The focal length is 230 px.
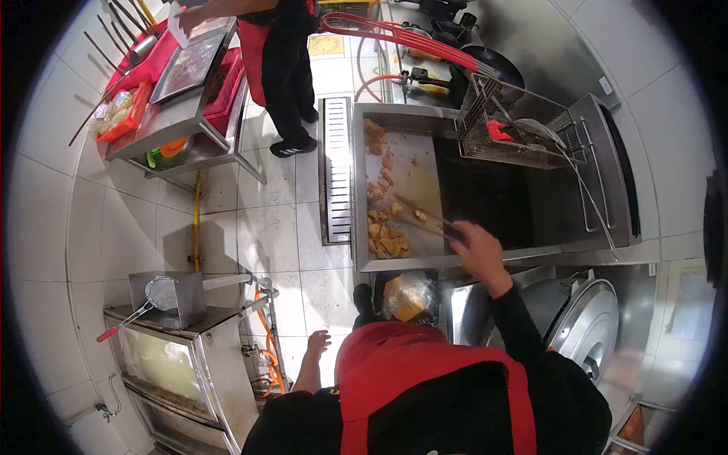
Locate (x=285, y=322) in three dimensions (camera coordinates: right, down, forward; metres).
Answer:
(-0.484, 0.558, 1.268)

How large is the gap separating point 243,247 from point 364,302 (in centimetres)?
82.4

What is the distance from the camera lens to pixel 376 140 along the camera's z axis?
0.567m

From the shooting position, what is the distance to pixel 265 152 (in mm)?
1375

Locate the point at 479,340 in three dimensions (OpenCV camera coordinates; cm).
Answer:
(43.0, 42.1, 73.9)

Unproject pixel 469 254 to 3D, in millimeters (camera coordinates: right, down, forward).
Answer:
(186, 46, 394)

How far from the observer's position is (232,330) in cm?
66.6

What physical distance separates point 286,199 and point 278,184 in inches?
4.75

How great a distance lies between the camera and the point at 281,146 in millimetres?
1276

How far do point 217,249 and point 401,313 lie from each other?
46.48 inches

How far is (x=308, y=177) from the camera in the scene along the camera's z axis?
139.2cm

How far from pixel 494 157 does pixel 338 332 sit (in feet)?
4.053

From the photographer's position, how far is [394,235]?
54.9 centimetres

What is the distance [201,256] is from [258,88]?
1.091m

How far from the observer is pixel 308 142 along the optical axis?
1.329 meters

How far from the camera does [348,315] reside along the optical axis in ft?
4.279

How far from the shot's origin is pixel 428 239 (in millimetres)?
568
